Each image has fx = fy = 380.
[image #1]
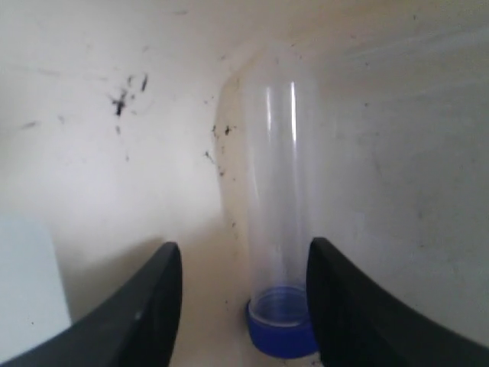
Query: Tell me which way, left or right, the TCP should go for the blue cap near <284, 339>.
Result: Right
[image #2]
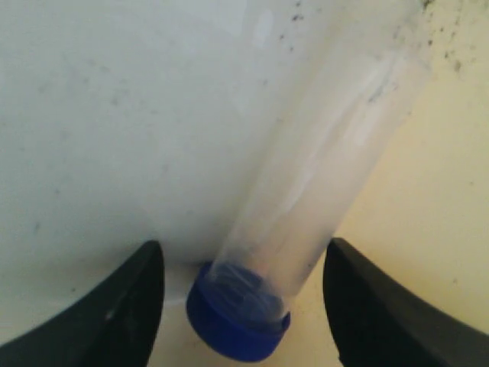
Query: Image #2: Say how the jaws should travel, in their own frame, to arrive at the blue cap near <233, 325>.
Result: Left: 2 mm, down: 7 mm, back: 17 mm
